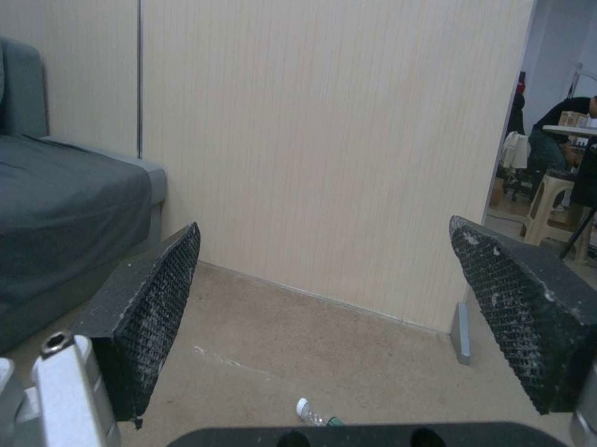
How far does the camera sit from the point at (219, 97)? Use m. 1.076
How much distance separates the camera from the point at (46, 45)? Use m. 1.152
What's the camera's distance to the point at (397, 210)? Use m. 1.025
